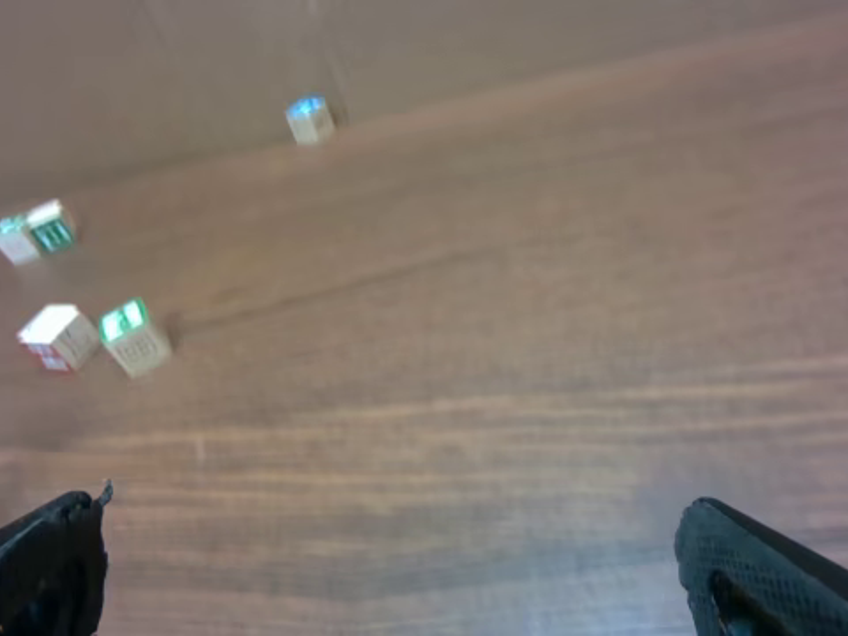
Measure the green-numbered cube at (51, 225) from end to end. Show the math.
Real span ≈ 4.5 cm
Endpoints: (41, 205), (63, 250)
Span in pixels = √((63 − 41)² + (250 − 205)²) = 50 px
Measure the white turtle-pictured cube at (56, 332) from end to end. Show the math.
Real span ≈ 4.5 cm
Endpoints: (37, 314), (85, 361)
Span in pixels = √((85 − 37)² + (361 − 314)²) = 67 px
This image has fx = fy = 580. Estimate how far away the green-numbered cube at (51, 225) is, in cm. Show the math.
Distance = focal length × real span / span in pixels = 580 × 4.5 / 50 = 52.2 cm
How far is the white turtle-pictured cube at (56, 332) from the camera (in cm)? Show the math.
Distance = focal length × real span / span in pixels = 580 × 4.5 / 67 = 39.0 cm
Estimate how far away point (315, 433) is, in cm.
27.9
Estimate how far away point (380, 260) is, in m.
0.374
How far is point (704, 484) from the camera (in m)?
0.208
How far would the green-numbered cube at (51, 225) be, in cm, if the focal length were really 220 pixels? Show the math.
Distance = focal length × real span / span in pixels = 220 × 4.5 / 50 = 19.8 cm
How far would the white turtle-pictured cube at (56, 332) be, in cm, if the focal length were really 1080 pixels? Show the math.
Distance = focal length × real span / span in pixels = 1080 × 4.5 / 67 = 72.5 cm
